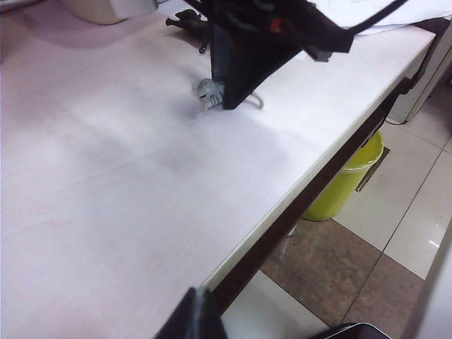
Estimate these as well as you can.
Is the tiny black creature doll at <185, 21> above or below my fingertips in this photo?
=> above
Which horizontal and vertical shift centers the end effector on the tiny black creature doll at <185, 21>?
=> 39 mm left, then 54 mm up
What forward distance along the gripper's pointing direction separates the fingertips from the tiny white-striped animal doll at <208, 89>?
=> 182 mm
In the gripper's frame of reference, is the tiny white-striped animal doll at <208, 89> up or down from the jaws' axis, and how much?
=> 14 mm up
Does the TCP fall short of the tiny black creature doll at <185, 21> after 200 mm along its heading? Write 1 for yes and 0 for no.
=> 1
